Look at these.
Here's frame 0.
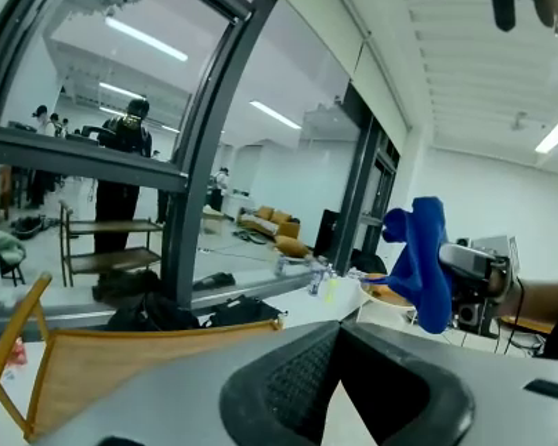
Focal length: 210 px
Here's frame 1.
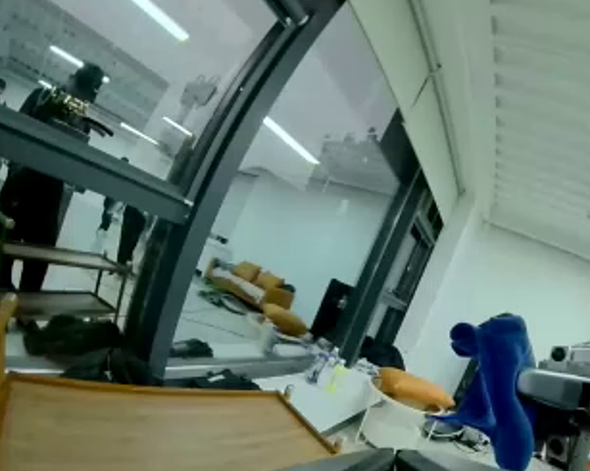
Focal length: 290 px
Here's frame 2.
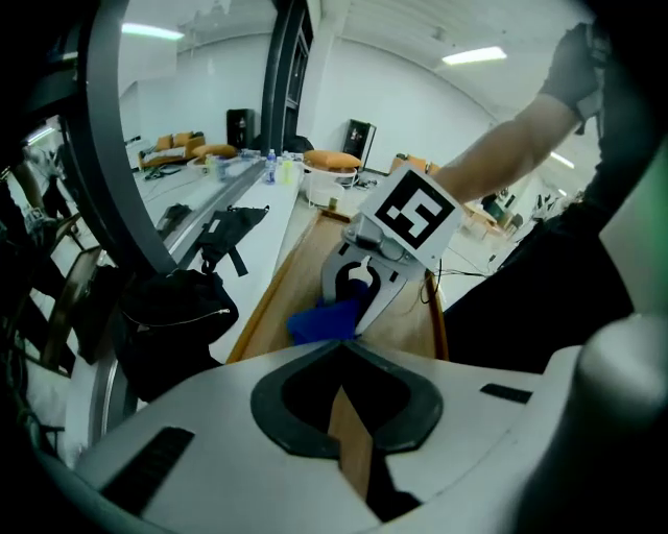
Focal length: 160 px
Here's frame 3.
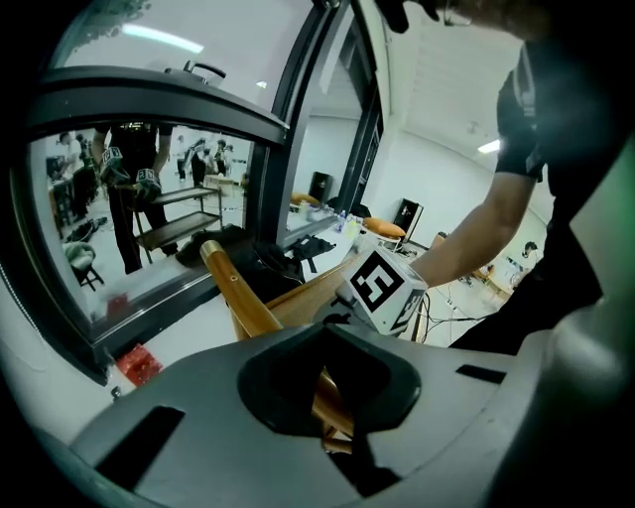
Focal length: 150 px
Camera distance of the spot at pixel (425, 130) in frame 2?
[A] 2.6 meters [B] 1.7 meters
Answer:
A
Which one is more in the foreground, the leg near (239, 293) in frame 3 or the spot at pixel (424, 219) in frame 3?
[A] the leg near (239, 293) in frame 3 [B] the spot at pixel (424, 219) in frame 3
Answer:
A
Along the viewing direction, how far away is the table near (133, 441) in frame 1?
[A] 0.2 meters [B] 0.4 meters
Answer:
B
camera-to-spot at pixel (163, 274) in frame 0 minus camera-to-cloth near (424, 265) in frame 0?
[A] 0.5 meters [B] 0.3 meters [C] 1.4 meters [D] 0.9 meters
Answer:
D
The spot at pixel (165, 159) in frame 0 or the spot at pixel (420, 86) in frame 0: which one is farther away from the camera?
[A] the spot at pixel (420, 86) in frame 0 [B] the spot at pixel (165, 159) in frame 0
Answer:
A
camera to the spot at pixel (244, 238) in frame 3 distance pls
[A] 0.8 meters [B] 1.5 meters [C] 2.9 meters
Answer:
A
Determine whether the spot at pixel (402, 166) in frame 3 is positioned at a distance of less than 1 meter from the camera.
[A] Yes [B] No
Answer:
B
